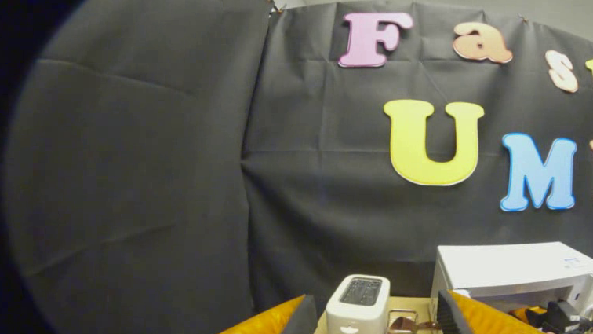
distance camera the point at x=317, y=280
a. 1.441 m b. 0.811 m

b

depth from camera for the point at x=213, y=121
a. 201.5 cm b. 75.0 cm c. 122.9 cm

b

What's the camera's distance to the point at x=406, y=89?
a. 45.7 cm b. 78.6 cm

b

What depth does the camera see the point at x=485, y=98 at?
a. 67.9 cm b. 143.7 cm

a

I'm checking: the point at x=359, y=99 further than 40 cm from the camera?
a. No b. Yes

b

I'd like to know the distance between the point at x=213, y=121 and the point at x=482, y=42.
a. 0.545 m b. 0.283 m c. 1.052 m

c

